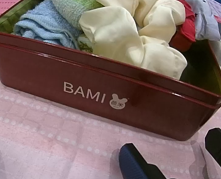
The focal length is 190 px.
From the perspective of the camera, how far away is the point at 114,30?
110 millimetres

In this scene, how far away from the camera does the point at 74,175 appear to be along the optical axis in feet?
0.34

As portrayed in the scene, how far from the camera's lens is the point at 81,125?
0.419 feet

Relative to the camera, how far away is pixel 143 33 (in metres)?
0.12

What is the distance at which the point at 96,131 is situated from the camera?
0.418 ft

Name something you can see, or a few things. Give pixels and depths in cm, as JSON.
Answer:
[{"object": "blue towel", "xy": [42, 26], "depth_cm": 14.1}, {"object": "cream cloth", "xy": [131, 28], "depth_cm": 10.7}, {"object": "dark red tin box", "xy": [97, 90], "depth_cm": 11.8}]

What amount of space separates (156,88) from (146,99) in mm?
11

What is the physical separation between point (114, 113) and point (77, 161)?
0.04 m

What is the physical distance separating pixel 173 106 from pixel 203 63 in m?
0.07

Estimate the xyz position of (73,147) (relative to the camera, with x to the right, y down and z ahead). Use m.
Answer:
(-0.022, 0.038, 0.115)

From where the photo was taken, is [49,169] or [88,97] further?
[88,97]

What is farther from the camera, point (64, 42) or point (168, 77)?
point (64, 42)

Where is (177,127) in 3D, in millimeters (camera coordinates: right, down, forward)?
(50, 27, 128)

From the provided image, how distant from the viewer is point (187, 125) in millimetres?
125

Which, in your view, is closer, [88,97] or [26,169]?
[26,169]

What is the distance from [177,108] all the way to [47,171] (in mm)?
90

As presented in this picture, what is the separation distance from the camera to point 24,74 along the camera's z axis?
0.12 m

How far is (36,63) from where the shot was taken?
11.2 cm
